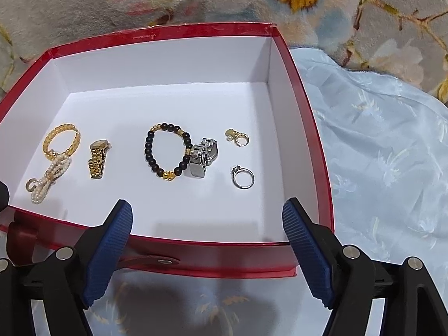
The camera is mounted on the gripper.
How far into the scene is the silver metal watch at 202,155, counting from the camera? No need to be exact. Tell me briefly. The camera sees the silver metal watch at 202,155 at a depth of 24 cm.
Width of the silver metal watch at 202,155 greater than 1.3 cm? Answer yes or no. yes
